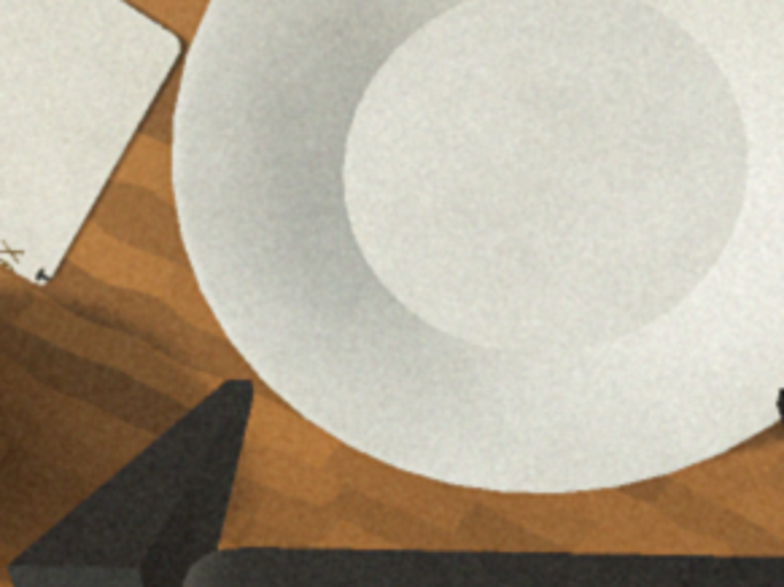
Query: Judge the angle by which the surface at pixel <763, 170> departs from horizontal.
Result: 24°
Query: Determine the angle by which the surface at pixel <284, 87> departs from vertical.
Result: 70°
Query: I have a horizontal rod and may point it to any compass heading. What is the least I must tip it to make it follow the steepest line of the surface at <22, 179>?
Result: 0°
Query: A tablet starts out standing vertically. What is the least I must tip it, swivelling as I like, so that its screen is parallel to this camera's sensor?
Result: 58°
